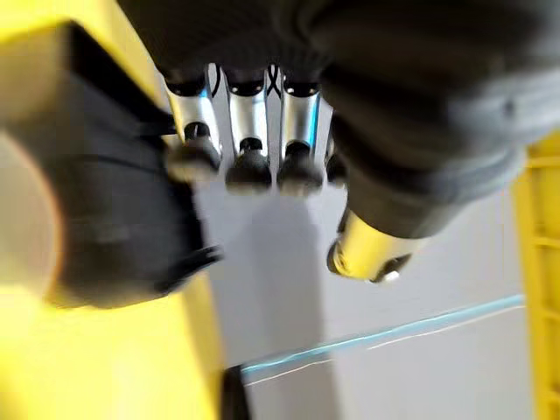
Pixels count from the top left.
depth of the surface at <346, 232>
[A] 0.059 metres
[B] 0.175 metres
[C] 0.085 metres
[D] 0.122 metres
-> C
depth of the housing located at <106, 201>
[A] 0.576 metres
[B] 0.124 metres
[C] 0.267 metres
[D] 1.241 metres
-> B
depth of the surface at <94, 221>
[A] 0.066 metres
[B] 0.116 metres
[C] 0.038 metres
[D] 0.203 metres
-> B
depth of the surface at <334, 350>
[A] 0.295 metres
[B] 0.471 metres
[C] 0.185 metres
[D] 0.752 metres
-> D
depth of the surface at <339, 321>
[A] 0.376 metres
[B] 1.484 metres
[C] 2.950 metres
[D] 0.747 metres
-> D
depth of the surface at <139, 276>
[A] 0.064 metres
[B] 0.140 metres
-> B
